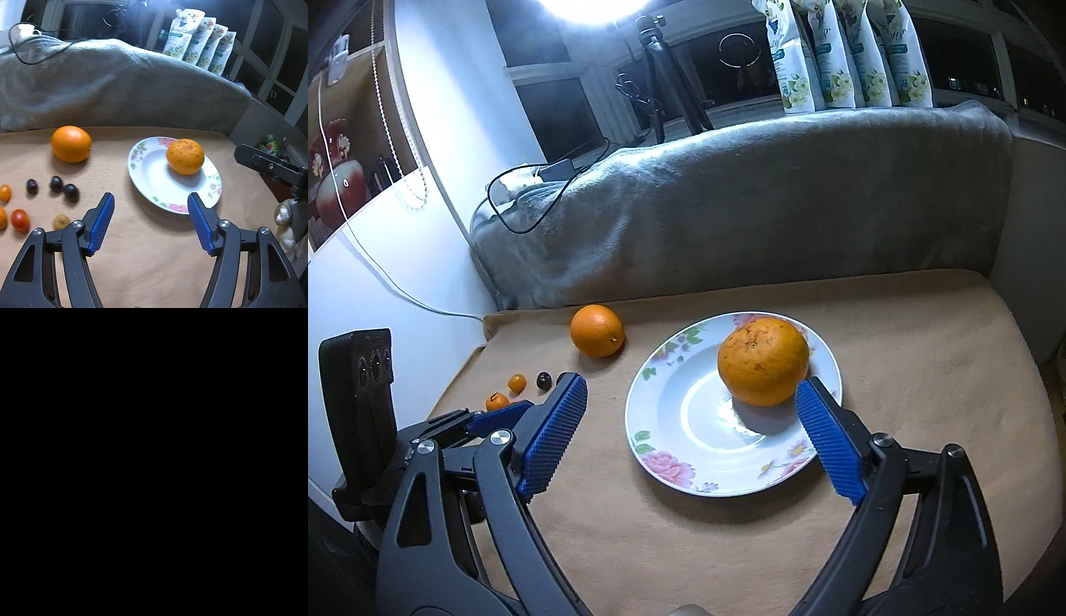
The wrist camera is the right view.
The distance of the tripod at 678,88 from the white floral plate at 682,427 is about 39.2 cm.
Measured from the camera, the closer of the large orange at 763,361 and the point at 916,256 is the large orange at 763,361.
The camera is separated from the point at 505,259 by 45.4 cm.
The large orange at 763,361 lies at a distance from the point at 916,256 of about 22.4 cm.
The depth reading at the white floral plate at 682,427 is 23.7 cm.
